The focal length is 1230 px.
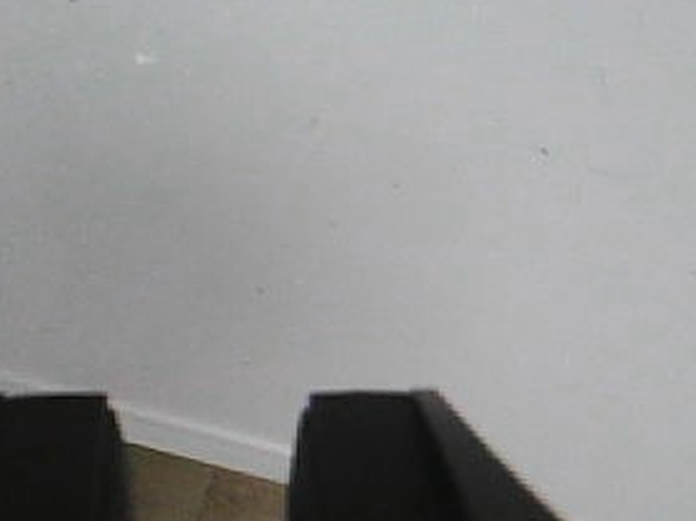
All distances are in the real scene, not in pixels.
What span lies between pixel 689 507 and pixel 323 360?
0.349ft

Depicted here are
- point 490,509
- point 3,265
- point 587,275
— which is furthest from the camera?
point 587,275

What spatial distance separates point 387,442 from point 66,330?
9.95 inches

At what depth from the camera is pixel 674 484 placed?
361 mm

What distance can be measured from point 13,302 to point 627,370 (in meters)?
0.174

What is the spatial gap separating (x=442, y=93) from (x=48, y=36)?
0.118 m

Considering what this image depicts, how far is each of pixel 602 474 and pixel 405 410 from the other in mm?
262

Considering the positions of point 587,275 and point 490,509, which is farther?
point 587,275

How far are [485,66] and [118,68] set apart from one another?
0.355 feet

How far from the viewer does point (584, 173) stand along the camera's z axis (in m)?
0.368

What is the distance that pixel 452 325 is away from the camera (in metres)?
0.358

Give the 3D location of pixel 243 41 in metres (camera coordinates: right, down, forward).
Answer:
(-0.031, -0.065, 0.359)

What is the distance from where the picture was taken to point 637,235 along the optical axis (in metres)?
0.368

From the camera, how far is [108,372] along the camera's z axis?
0.344 m

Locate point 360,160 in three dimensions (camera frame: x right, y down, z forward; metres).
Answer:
(0.004, -0.029, 0.360)

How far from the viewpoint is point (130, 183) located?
1.149ft

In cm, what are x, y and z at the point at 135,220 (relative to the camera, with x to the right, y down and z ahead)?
(-6.1, -1.1, 34.9)

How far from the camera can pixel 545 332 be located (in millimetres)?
361

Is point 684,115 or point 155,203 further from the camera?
point 684,115

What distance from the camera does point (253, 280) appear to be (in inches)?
13.85

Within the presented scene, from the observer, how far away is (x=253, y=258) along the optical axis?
353mm

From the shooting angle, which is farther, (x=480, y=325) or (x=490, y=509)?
(x=480, y=325)

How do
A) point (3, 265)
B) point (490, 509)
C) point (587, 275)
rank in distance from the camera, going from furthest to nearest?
point (587, 275), point (3, 265), point (490, 509)
